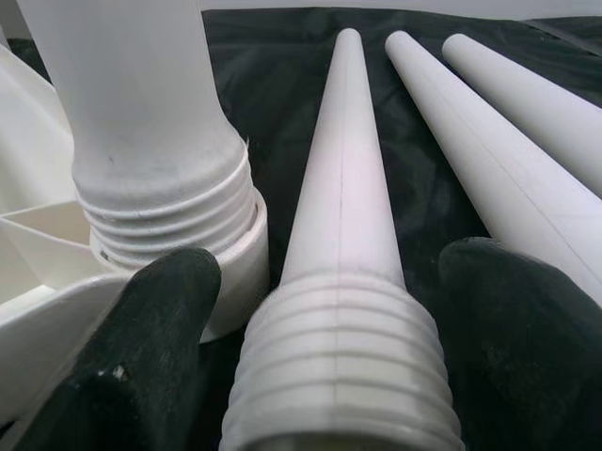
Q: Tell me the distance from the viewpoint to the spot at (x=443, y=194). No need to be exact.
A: ~19 centimetres
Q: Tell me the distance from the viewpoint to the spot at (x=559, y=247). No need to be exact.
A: ~11 centimetres
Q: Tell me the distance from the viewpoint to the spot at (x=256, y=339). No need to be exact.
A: ~8 centimetres
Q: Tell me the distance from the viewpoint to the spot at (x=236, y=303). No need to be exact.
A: ~12 centimetres
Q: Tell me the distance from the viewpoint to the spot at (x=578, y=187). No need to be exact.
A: ~12 centimetres
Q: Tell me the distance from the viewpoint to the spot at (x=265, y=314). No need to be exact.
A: ~9 centimetres
